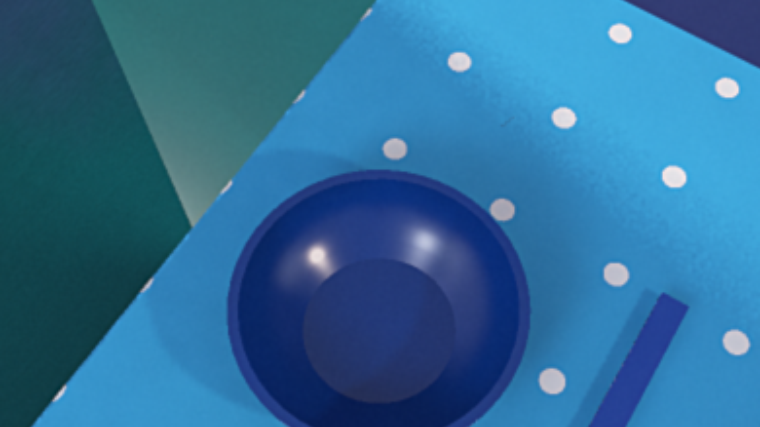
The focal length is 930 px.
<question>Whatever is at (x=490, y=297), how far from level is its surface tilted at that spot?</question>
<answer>47 degrees</answer>
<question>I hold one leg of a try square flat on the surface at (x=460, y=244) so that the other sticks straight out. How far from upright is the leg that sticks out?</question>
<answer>49 degrees</answer>
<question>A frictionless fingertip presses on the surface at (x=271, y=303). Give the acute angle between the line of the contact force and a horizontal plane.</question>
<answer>46 degrees</answer>
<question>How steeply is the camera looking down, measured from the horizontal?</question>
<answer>64 degrees</answer>
